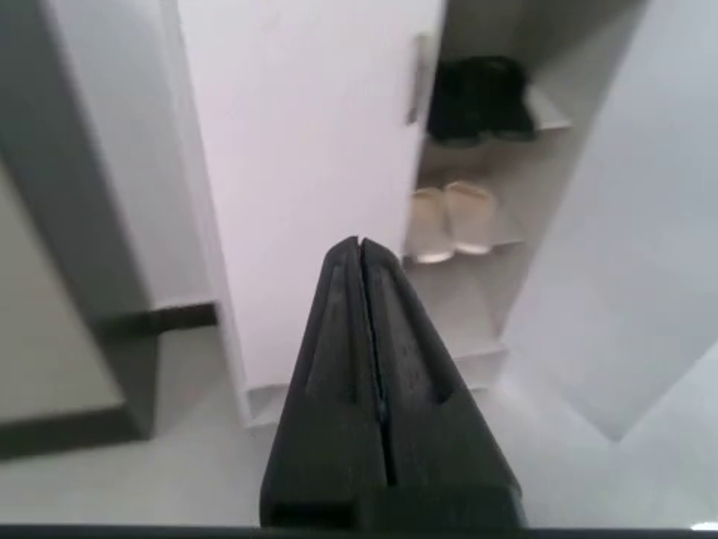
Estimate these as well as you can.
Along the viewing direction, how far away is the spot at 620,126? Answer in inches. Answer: About 23.7 inches from the camera.
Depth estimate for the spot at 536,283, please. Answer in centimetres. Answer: 80.0 centimetres.
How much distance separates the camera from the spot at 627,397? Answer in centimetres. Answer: 74.4 centimetres or so.
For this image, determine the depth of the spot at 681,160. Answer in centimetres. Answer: I'd say 55.9 centimetres.
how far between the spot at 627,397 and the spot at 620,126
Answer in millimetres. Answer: Roughly 387 millimetres.
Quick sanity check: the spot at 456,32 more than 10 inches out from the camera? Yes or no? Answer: yes
